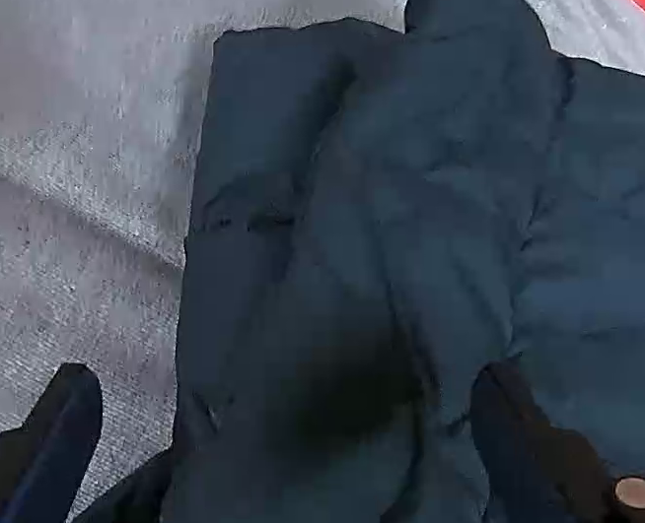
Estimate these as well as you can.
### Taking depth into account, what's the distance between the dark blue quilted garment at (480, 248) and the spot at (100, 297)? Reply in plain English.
About 10.8 centimeters apart.

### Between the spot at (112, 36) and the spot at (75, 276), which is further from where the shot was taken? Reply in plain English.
The spot at (112, 36), it's more distant.

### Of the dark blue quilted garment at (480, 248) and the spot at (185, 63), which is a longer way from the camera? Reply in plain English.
My answer is the spot at (185, 63).

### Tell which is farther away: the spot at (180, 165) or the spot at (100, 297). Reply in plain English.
The spot at (180, 165) is the farther one.

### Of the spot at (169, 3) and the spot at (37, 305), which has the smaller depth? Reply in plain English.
the spot at (37, 305)

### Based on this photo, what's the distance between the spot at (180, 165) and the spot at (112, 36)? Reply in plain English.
Roughly 5.4 centimeters.

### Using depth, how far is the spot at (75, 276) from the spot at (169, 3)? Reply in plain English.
Just about 11.6 centimeters.

